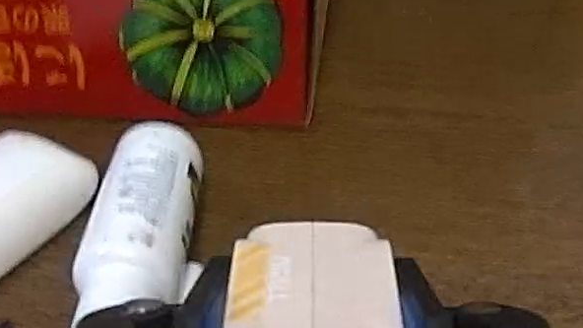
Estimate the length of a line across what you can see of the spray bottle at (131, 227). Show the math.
Actual size ~ 2.9 cm
Edges: (86, 226), (193, 229)
Apparent size = sqrt((193 - 86)**2 + (229 - 226)**2) = 107 px
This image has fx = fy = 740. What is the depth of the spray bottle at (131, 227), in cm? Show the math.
Depth = focal length * actual size / apparent size = 740 * 2.9 / 107 = 20.1 cm
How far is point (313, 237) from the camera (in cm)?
12.2
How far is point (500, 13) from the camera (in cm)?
37.4
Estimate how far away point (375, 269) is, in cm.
11.5
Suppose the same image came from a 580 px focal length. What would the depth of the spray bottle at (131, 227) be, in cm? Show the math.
Depth = focal length * actual size / apparent size = 580 * 2.9 / 107 = 15.7 cm
